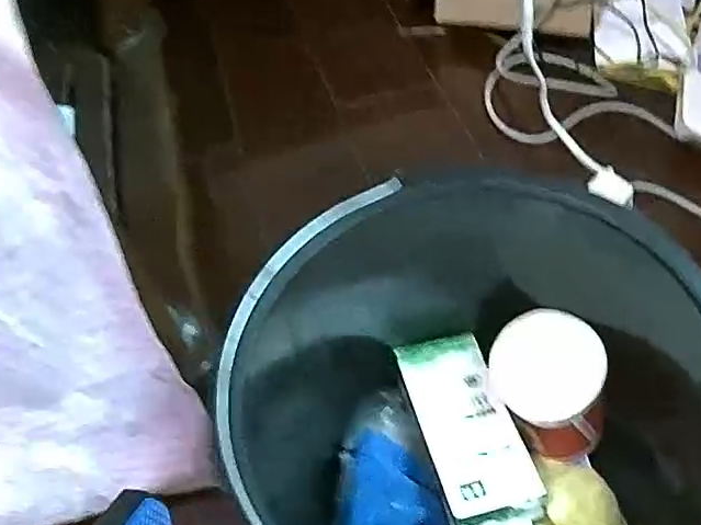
Suppose the lens faces south horizontally: is the red-and-white paper cup @ [550, 360] more to the east or west of the image centre?
west
Which one would be too big for the other's tight-fitting case, the red-and-white paper cup @ [550, 360] or the black trash bin @ [416, 261]?
the black trash bin
Which of the black trash bin @ [416, 261] or the red-and-white paper cup @ [550, 360] would be the wrong answer to 'which is bigger in real life?'
the red-and-white paper cup
